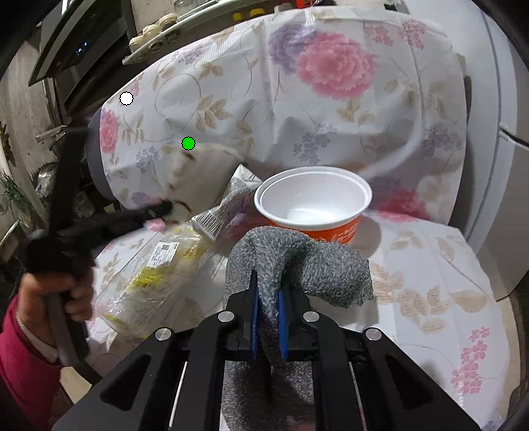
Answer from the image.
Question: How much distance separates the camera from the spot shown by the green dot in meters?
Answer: Maybe 0.300 metres.

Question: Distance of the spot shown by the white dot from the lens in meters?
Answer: About 0.297 metres.

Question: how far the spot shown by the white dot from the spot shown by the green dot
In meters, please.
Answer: Just about 0.225 metres.

